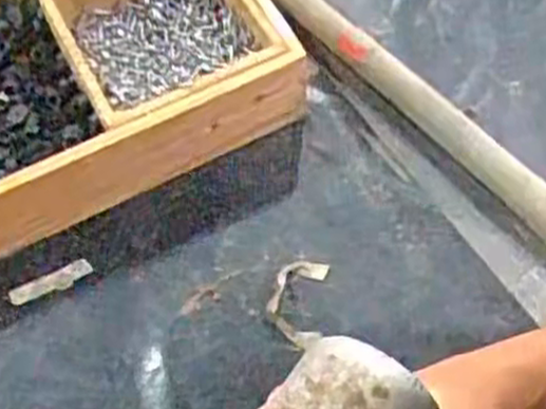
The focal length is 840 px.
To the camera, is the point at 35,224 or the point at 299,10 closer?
the point at 35,224

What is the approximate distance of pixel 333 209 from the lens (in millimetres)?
631

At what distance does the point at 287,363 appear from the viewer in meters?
0.581

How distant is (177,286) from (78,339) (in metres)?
0.078

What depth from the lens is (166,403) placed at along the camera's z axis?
1.863 ft

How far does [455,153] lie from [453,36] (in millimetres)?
121

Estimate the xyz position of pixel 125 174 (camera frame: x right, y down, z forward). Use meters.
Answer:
(-0.110, -0.022, 0.629)

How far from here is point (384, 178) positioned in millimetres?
639

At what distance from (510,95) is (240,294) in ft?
0.919

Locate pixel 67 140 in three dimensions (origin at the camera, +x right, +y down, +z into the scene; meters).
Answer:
(-0.144, -0.045, 0.593)

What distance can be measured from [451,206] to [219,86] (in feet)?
0.640

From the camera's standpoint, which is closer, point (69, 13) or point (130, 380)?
point (130, 380)

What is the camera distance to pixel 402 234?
0.623 metres

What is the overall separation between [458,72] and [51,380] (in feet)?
1.305

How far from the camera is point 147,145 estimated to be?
0.611m

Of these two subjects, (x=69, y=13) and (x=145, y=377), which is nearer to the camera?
(x=145, y=377)

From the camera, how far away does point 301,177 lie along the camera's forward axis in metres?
0.643

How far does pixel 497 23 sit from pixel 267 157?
0.239 meters

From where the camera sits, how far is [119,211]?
62.0 centimetres

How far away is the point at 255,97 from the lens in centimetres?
61.3

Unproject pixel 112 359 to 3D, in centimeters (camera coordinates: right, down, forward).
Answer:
(-11.1, 10.7, 58.1)
